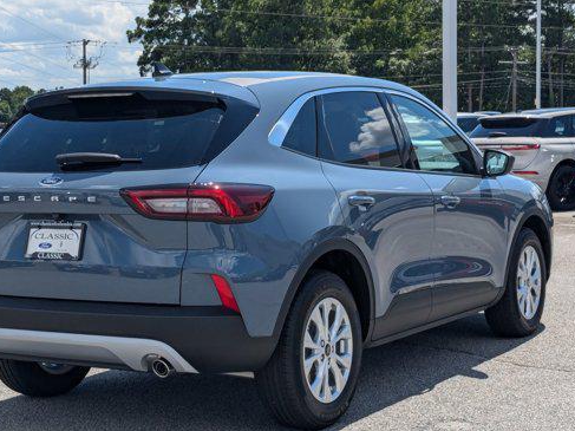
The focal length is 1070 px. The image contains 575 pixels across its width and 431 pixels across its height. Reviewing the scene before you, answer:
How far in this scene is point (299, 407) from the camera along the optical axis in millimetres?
4913

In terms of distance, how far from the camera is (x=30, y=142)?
204 inches

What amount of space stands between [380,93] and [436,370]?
1.69 meters

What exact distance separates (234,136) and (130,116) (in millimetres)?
519

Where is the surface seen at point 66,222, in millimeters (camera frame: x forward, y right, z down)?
(4787, -995, 32)

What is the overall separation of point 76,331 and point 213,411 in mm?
1127

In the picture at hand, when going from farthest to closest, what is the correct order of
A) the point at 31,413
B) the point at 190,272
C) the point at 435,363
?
1. the point at 435,363
2. the point at 31,413
3. the point at 190,272

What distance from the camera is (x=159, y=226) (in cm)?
460

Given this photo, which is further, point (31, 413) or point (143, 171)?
point (31, 413)

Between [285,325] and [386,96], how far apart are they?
1812mm

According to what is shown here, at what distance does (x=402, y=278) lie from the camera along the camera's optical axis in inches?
227

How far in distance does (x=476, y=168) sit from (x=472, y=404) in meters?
1.83

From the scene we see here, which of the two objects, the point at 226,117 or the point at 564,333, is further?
the point at 564,333

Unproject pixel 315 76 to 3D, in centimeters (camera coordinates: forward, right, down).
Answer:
(567, 15, -74)

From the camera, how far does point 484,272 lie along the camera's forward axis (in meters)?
6.74

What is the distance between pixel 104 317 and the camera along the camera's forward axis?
461 centimetres

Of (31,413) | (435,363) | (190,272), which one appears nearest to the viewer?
(190,272)

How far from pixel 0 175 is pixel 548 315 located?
15.5 feet

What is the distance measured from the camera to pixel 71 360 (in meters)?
4.75

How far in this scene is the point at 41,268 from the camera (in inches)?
190

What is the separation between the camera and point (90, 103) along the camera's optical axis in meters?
5.12

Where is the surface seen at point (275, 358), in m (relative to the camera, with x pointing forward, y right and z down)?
(4.84, -0.05, 0.65)

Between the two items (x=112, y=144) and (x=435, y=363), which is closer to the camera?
(x=112, y=144)
